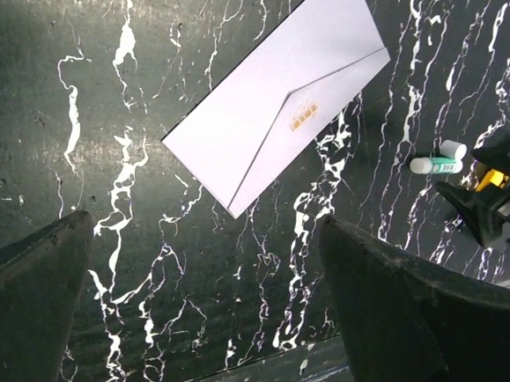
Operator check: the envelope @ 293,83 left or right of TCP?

Right

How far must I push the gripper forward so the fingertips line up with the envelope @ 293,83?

19.5 cm

